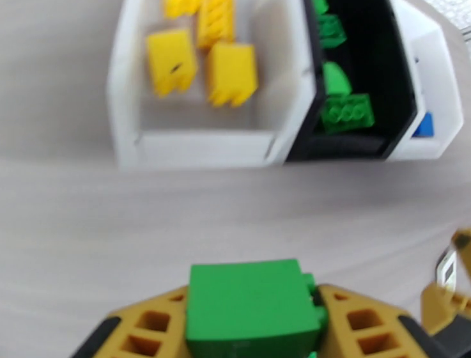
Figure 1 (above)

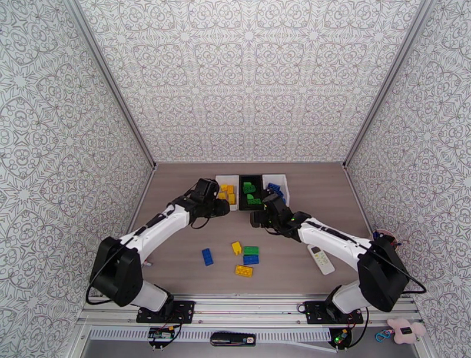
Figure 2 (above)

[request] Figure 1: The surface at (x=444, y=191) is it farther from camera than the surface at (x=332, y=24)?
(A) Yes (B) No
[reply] A
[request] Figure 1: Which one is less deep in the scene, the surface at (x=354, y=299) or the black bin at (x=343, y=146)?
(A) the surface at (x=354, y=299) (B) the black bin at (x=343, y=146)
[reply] A
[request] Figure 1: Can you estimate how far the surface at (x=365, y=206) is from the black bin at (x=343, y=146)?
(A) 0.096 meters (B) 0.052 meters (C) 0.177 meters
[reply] A
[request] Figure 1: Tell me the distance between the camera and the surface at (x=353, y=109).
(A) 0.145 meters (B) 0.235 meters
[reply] B
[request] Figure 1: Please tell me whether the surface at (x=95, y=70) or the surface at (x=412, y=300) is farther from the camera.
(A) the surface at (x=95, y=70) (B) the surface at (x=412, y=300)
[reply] B
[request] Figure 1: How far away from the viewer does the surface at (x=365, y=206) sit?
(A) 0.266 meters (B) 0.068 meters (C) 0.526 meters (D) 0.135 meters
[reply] A
